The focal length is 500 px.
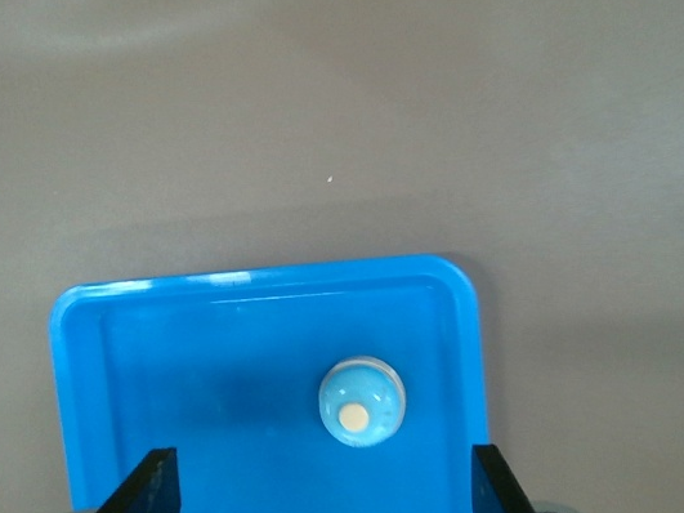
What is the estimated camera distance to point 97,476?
1.324ft

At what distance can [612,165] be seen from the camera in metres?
0.34

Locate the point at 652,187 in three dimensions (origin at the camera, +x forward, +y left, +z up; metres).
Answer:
(0.336, -0.214, 0.048)

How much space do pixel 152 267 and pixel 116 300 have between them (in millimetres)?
39

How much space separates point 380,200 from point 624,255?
0.18 metres

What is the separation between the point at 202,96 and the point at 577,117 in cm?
27.9

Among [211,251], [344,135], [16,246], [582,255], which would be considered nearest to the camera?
[582,255]

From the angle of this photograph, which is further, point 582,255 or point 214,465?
point 214,465

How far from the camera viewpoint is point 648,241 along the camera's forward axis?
33.8 centimetres

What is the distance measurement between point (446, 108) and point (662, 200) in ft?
0.53

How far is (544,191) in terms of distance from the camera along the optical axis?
350 millimetres

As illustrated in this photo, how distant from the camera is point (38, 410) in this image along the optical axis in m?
0.44

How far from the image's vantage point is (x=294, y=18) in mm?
380

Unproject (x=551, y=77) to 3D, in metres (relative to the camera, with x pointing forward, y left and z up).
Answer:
(0.346, -0.147, 0.124)

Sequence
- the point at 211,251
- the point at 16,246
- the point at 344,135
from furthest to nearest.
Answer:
1. the point at 16,246
2. the point at 211,251
3. the point at 344,135

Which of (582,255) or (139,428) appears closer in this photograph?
(582,255)

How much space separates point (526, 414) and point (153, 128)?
364mm

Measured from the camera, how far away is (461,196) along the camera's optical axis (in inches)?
14.23

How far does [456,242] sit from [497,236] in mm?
30

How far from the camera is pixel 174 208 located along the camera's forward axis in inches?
15.97

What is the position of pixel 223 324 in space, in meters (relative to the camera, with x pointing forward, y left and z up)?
(0.399, 0.094, -0.054)

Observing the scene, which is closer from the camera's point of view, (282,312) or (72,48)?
(282,312)

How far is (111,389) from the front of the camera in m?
0.42
